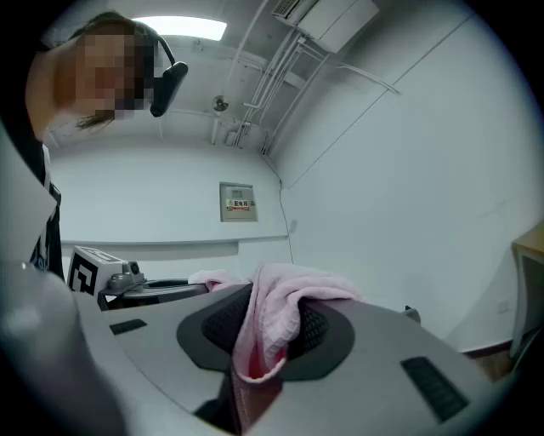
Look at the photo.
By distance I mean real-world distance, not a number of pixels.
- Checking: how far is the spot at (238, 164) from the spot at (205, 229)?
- From the spot at (238, 164) to the spot at (205, 229) it is 1.05m.
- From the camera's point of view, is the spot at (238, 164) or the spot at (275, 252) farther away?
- From the camera's viewpoint, the farther of the spot at (275, 252) and the spot at (238, 164) is the spot at (238, 164).
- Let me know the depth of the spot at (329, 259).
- The depth of the spot at (329, 259) is 1.20m.
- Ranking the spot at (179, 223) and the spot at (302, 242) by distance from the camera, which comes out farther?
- Comparing the spot at (302, 242) and the spot at (179, 223), the more distant object is the spot at (302, 242).
